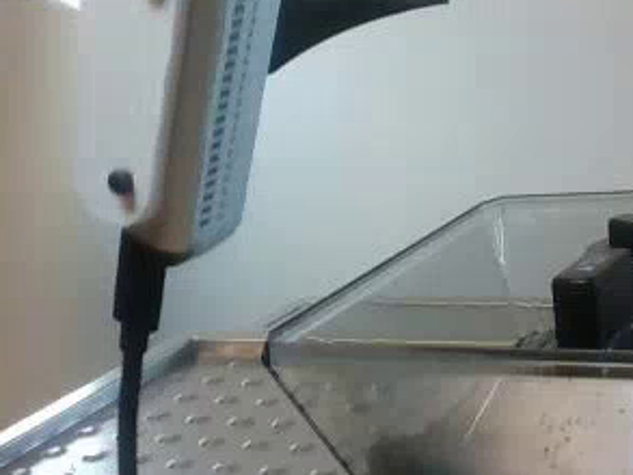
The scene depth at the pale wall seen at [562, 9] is 1156 mm.
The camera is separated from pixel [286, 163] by 1312 mm.
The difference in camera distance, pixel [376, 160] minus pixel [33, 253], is -232 mm.
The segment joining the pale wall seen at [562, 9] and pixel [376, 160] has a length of 228 mm.
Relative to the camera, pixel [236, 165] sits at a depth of 297 mm.
